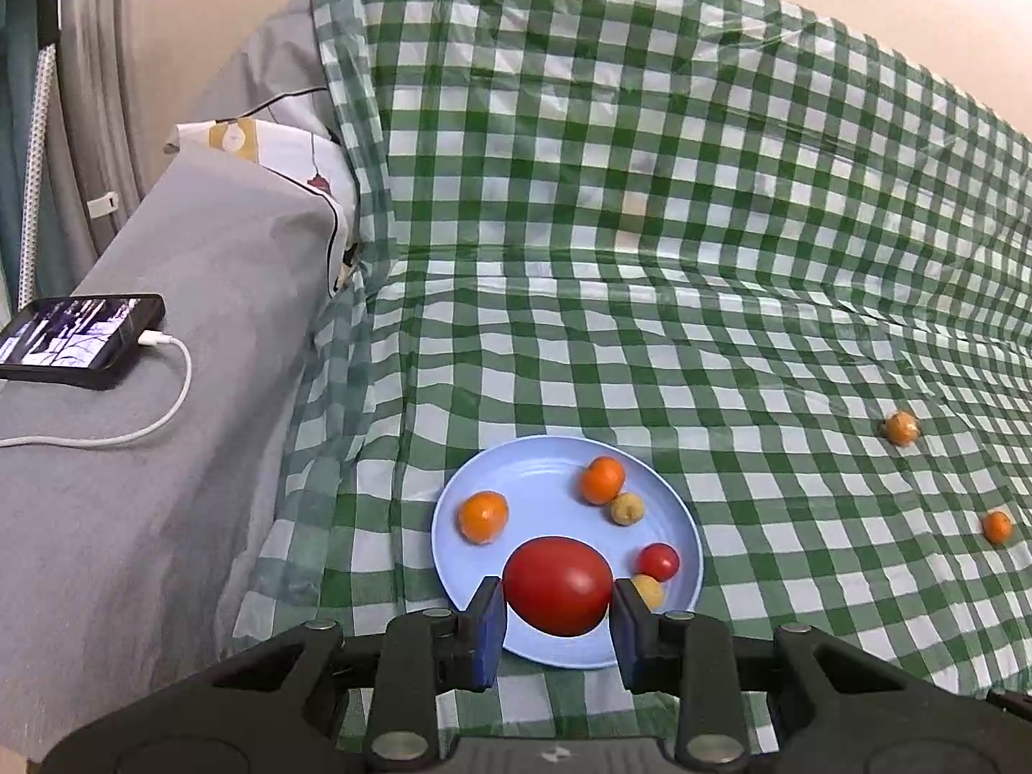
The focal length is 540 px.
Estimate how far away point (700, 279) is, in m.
0.674
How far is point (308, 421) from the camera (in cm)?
40.8
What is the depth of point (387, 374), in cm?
47.1
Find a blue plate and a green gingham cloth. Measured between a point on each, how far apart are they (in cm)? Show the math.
Blue plate: pixel (533, 472), depth ≈ 43.0 cm
Green gingham cloth: pixel (697, 229), depth ≈ 66.7 cm
Offset in the image plane ≈ 38.6 cm
Depth offset = 66.7 - 43.0 = 23.7 cm
Straight-line distance = sqrt(offset in the image plane^2 + depth offset^2) = sqrt(38.6^2 + 23.7^2) = 45.3 cm
